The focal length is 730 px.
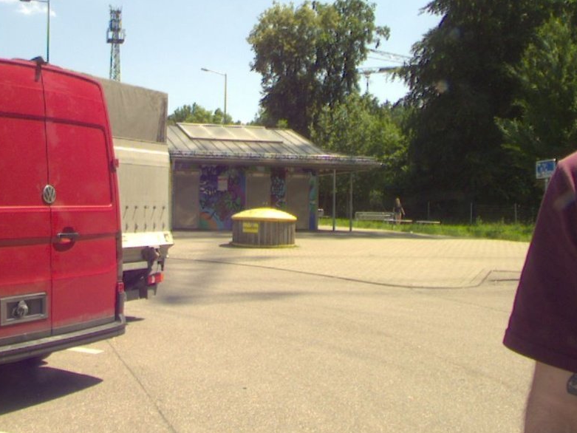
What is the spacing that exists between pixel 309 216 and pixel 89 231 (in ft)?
83.5

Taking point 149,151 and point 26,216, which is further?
point 149,151

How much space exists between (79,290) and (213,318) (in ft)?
13.5

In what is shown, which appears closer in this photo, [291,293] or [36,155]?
[36,155]

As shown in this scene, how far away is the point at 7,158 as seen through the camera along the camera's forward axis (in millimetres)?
4970

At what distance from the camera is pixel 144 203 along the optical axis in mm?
8948

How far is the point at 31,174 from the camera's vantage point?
5.16 metres

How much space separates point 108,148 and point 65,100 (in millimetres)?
632

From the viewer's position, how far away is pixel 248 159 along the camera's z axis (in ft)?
91.5

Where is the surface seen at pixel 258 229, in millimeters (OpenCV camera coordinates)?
(-875, 350, 20962)

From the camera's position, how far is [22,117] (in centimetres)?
511

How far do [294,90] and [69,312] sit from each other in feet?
201

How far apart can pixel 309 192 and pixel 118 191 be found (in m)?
25.0

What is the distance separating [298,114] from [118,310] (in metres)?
61.5

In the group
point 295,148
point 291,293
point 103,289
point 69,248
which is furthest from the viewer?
point 295,148

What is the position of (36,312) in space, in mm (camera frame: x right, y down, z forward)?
(-1864, 688, 5195)

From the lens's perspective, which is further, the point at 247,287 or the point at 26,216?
the point at 247,287

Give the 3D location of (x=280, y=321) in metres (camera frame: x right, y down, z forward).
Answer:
(-0.12, 1.29, 9.44)

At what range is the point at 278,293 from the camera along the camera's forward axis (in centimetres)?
1235

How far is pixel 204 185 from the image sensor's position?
29.3m

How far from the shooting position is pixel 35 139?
523cm

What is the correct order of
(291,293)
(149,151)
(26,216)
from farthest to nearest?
(291,293) > (149,151) > (26,216)

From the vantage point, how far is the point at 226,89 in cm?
6270
